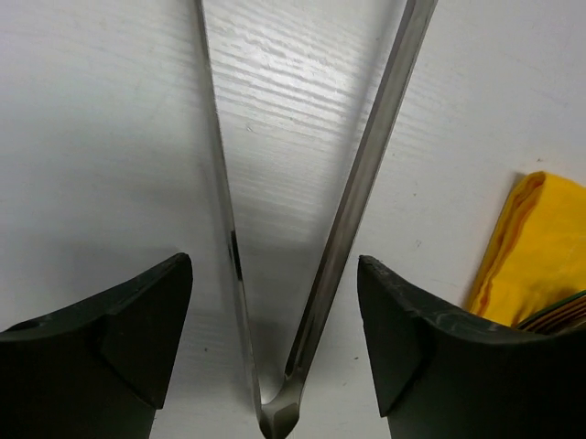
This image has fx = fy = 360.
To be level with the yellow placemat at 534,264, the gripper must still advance 0.7 in.
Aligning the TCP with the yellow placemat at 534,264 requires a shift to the right.
